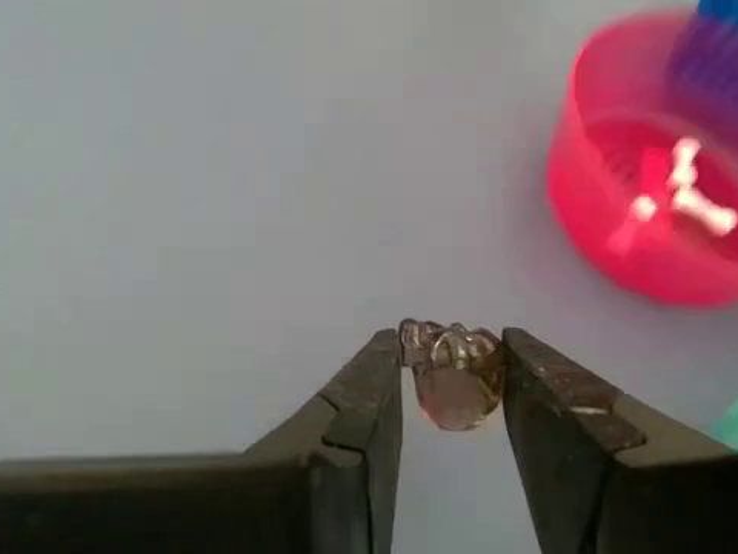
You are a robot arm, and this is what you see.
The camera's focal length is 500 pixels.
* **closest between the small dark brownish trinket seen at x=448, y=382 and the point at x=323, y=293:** The small dark brownish trinket seen at x=448, y=382
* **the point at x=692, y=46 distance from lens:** 19.8 cm
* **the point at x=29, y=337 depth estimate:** 15.8 cm
